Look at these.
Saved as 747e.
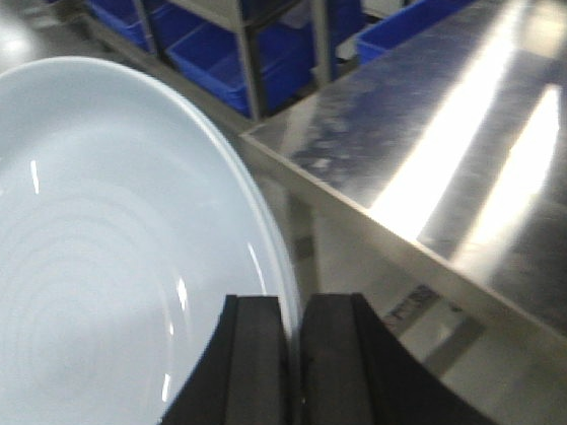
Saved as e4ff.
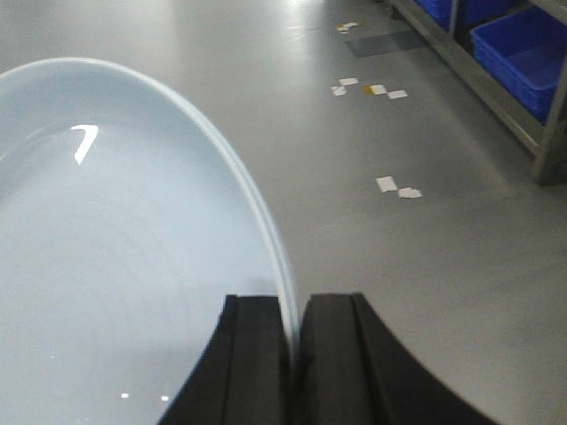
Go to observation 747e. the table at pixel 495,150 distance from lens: 50cm
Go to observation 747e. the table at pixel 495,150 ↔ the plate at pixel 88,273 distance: 42cm
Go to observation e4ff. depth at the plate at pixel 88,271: 18cm
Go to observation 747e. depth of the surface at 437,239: 43cm
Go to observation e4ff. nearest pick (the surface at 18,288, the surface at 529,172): the surface at 18,288
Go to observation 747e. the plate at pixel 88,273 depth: 21cm
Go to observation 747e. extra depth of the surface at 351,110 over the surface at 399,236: 16cm
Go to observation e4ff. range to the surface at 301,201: 158cm
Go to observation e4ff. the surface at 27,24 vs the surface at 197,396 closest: the surface at 197,396
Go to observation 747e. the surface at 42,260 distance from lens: 22cm
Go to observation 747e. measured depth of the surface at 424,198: 46cm
